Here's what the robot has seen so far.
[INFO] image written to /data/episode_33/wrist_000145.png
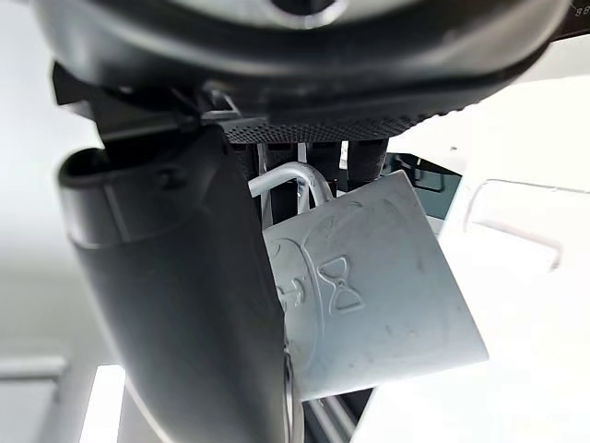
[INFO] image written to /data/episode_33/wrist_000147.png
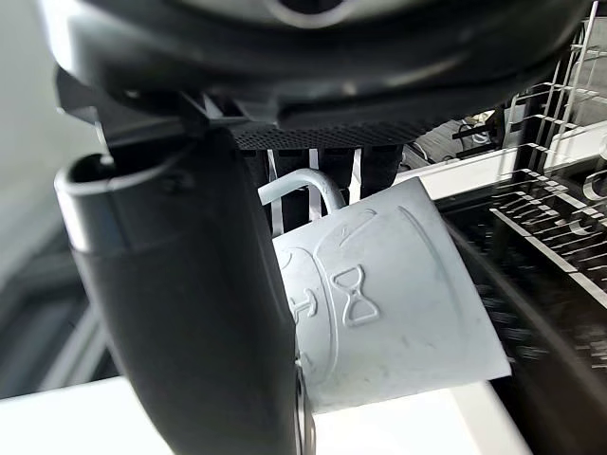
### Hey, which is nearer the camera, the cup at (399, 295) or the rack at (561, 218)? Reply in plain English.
The cup is closer to the camera.

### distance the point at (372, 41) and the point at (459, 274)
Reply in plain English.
It comes to 6.4 cm.

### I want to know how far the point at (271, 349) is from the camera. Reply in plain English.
Roughly 6.1 cm from the viewpoint.

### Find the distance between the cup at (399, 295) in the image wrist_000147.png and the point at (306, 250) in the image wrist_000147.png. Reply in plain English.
Approximately 3.3 cm.

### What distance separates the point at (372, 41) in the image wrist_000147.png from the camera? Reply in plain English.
Estimated at 4.4 cm.

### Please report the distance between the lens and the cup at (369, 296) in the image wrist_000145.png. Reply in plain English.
8.9 cm from the camera.

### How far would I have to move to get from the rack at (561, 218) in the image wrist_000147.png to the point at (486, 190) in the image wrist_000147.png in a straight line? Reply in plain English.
The distance is about 14.2 cm.

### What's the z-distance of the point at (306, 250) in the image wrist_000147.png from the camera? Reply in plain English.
9.8 cm from the camera.

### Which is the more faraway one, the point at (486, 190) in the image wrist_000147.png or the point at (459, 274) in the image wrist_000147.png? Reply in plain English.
The point at (486, 190) in the image wrist_000147.png is more distant.

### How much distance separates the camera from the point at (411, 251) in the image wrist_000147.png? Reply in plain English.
About 8.6 cm.

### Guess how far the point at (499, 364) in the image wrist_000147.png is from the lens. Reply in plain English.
About 7.9 cm from the camera.

